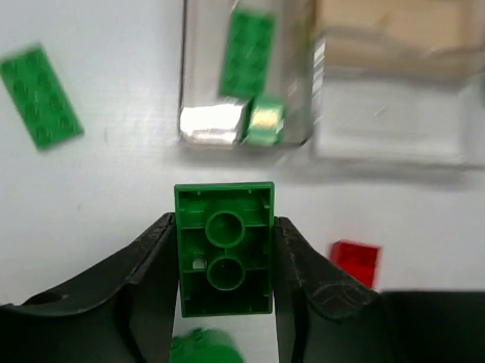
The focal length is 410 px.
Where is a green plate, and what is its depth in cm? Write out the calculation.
Position in the image: (40, 97)
Opposite edges: (16, 51), (61, 142)
Size in the image = √((61 - 16)² + (142 - 51)²) = 102 px
Actual size ≈ 6.6 cm
Depth = focal length · actual size / size in the image = 410 · 6.6 / 102 = 26.5 cm
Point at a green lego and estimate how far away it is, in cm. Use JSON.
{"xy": [223, 252], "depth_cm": 13.8}
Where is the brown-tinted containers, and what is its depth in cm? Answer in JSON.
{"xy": [190, 52], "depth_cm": 29.5}
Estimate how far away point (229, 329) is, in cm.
29.4
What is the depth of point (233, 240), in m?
0.13
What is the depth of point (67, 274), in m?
0.28
